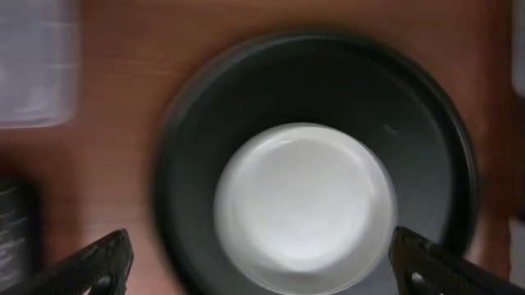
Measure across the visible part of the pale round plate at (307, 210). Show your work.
Actual size: about 20.4 cm
Edge pixels: (214, 208), (395, 208)
Size in the image = 395 - 214 = 181 px
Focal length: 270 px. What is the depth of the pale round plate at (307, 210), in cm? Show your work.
Depth = focal length * actual size / size in the image = 270 * 20.4 / 181 = 30.4 cm
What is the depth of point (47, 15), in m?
0.294
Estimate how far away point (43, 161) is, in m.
0.299
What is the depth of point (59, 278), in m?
0.063
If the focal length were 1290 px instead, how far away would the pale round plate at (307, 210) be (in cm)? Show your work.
Depth = focal length * actual size / size in the image = 1290 * 20.4 / 181 = 145.4 cm
